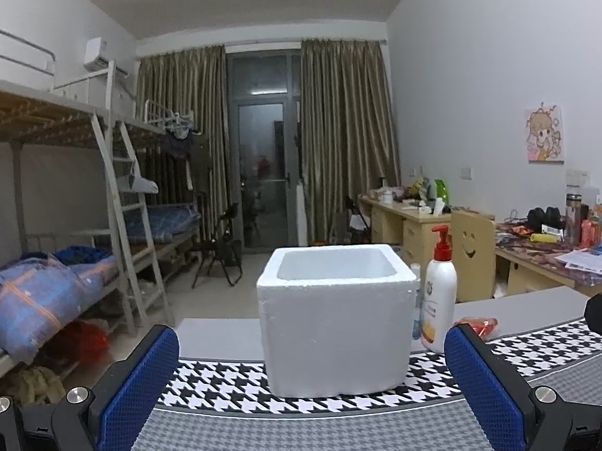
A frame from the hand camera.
Query: In a 1x2 grid whose cells are indexed by increasing x, which cell contains the black-and-white houndstooth cloth at (202, 385), column 0 or column 1? Return JSON.
Result: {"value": "column 0"}
Query: Splitting the image down the middle and listing items per half, on which half's list, left or right, does the black-and-white houndstooth cloth at (202, 385) not appear? Return JSON.
Result: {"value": "right"}
